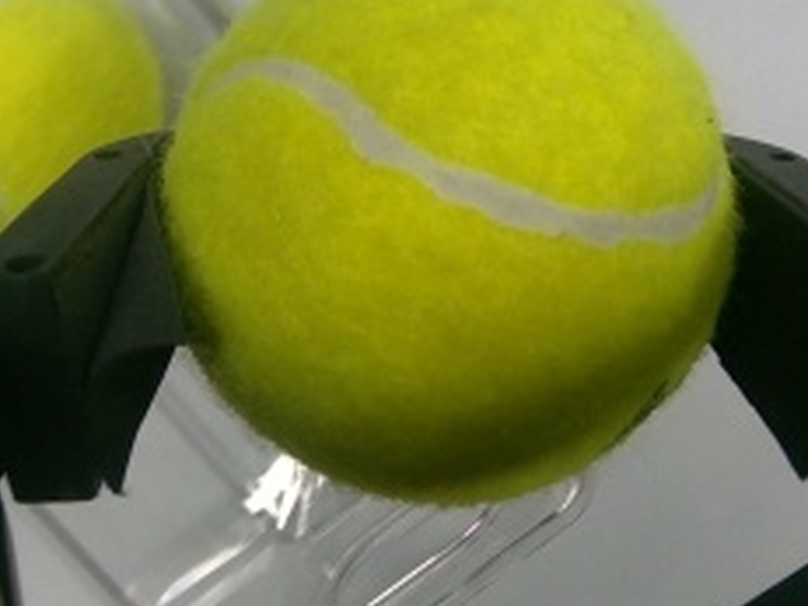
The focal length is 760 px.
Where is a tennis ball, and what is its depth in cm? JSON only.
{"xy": [449, 215], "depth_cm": 6.4}
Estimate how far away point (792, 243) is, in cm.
8.4
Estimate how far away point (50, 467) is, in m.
0.076
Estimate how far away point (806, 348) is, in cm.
8.2
